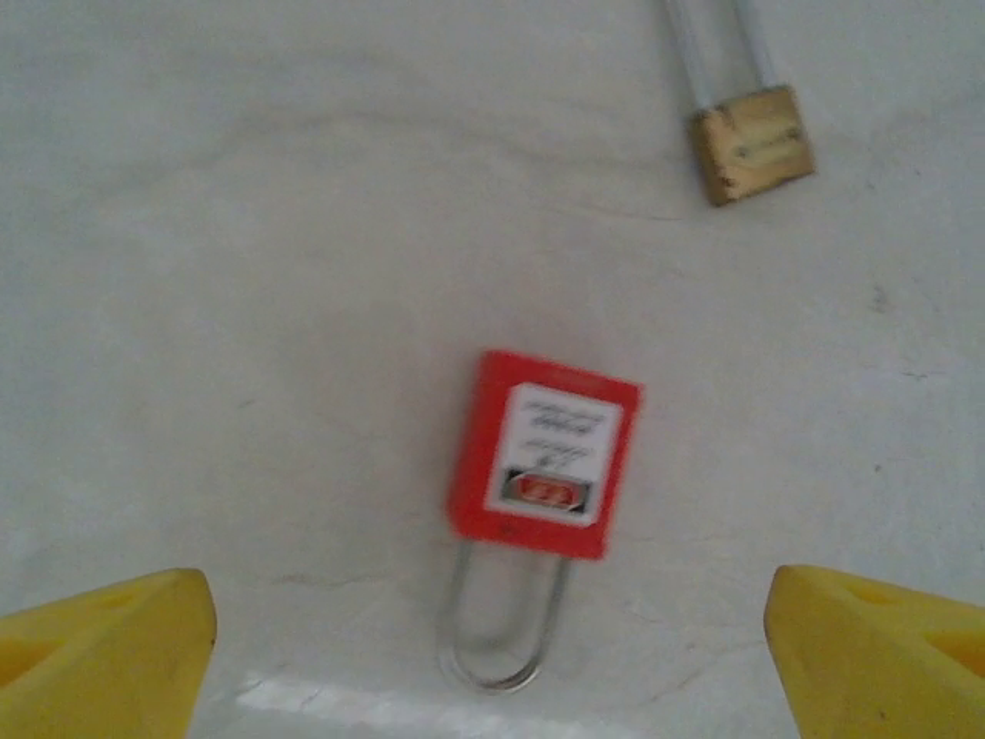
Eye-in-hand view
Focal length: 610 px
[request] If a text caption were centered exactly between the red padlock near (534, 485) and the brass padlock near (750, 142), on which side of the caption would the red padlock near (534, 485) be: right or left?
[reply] left
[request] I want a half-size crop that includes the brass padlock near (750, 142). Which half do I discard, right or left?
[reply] left
